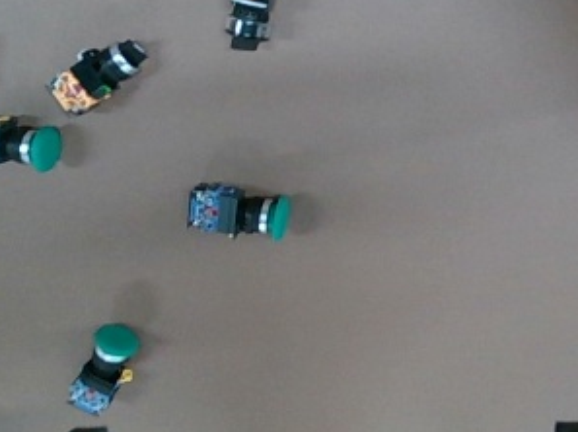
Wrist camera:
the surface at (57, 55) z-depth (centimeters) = 64
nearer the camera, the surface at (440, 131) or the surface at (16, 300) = surface at (440, 131)
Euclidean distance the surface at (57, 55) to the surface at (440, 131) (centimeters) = 32
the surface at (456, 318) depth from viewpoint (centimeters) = 66
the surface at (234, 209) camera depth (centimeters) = 63
